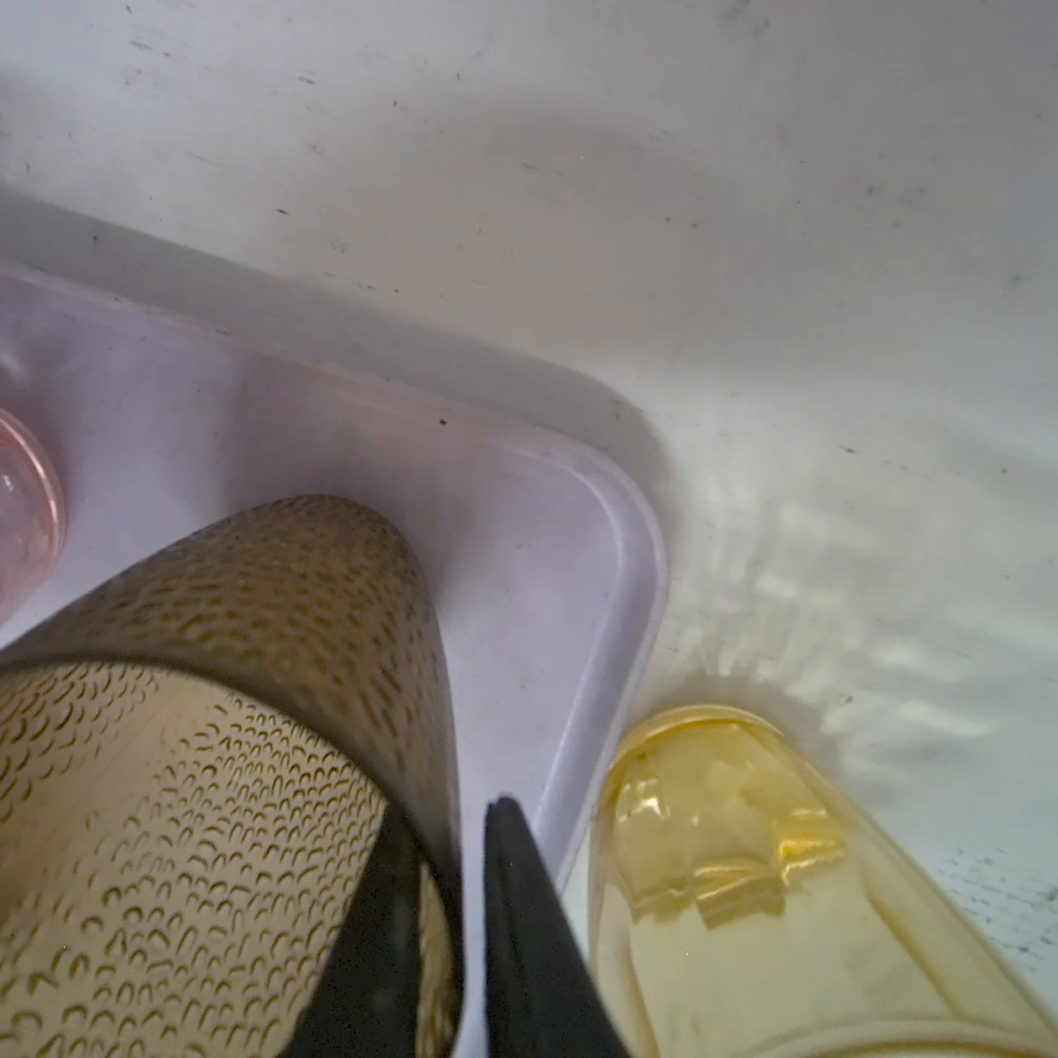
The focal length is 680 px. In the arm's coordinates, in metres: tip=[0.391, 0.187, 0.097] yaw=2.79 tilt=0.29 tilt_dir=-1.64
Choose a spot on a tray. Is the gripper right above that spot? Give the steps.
Tray: at (222, 378)
Spot straight below the gripper: (446, 832)
Offset right in the picture ≈ -0.059 m
Offset up in the picture ≈ 0.052 m
Picture right, in the arm's axes = (cos(yaw), sin(yaw)) = (cos(2.79), sin(2.79)) = (-0.939, 0.344)
Picture up, in the arm's axes = (-sin(yaw), cos(yaw)) = (-0.344, -0.939)
Move = offset right * picture right + offset up * picture up = -0.059 * (-0.939, 0.344) + 0.052 * (-0.344, -0.939) = (0.038, -0.069) m
Goal = tip + move = (0.391, 0.187) + (0.038, -0.069) = (0.429, 0.118) m
Distance to move = sqrt(0.038^2 + (-0.069)^2) = 0.079 m
Lined up (within 0.02 m)? 0.079 >= 0.02, so no
